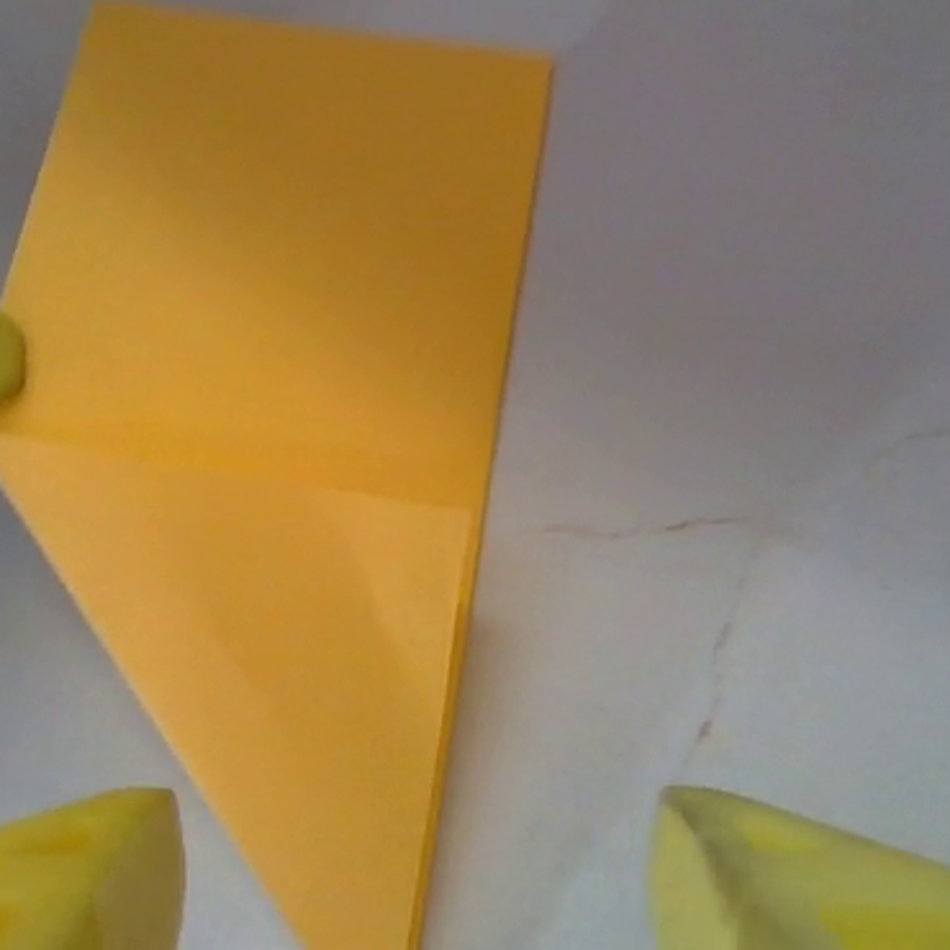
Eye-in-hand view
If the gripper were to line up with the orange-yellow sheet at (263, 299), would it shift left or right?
left

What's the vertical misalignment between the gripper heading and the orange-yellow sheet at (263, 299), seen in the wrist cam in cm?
up 1.4

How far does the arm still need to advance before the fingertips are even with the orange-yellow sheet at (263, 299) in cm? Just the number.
12.7

